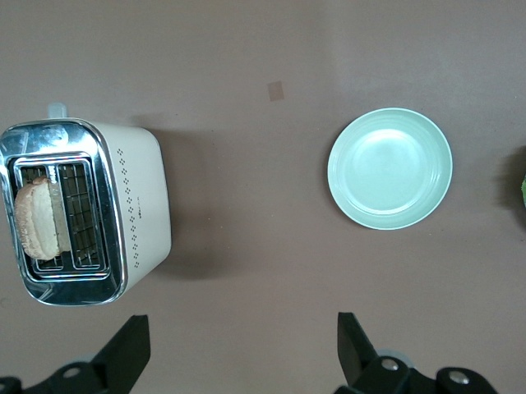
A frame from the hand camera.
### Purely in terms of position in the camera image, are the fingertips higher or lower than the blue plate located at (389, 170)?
Lower.

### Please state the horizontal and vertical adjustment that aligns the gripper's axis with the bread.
Left by 262 mm, up by 11 mm.

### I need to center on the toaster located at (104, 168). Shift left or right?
Left.

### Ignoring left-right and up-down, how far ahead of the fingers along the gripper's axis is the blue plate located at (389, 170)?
Approx. 379 mm.

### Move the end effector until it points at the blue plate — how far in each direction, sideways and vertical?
Right by 219 mm, up by 80 mm.

